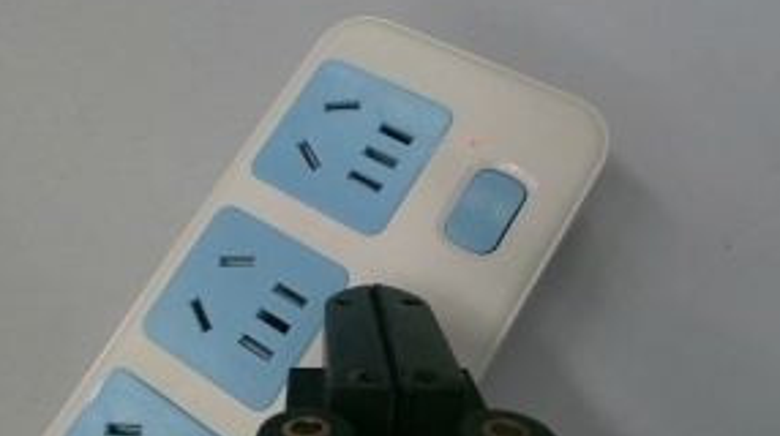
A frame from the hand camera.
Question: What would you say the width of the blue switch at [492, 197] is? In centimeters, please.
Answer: 1.1

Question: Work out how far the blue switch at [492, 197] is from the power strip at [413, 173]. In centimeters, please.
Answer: 1.7

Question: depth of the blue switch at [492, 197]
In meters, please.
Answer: 0.120

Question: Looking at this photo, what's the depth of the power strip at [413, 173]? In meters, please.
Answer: 0.125

